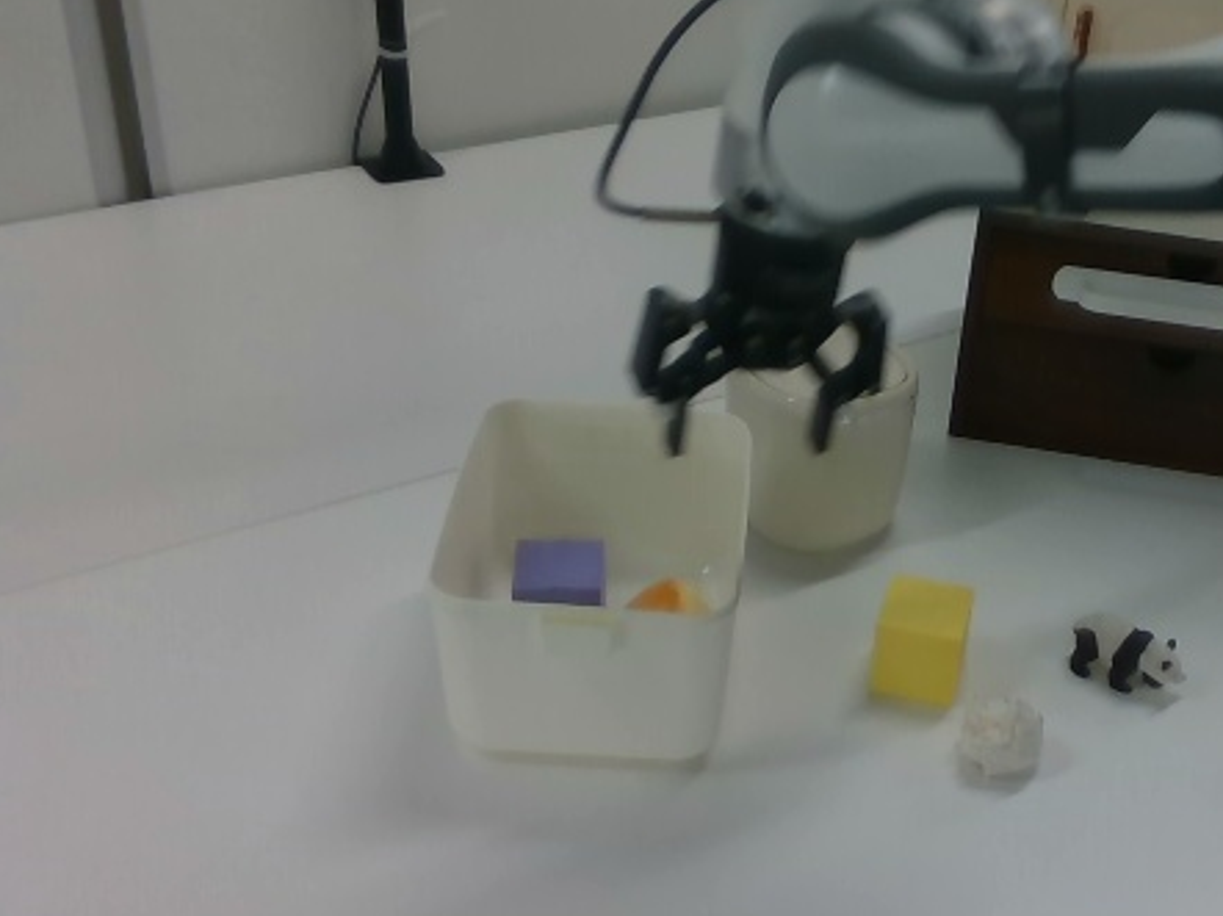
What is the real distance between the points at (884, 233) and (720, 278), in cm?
19.3
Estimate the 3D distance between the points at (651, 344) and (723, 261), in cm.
6.3
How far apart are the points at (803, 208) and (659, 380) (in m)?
0.223
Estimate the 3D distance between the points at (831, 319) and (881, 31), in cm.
25.8
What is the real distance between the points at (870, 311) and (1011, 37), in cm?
23.1
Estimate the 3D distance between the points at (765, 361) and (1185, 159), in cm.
35.6
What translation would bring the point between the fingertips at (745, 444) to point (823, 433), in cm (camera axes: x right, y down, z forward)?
4.7, -0.7, -0.2
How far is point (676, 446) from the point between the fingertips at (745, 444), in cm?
4.9
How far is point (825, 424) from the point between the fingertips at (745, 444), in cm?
5.0
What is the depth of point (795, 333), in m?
0.960
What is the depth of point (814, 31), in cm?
74.3
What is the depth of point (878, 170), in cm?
73.2
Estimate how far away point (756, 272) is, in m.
0.914
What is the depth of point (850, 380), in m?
1.009
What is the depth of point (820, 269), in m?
0.918
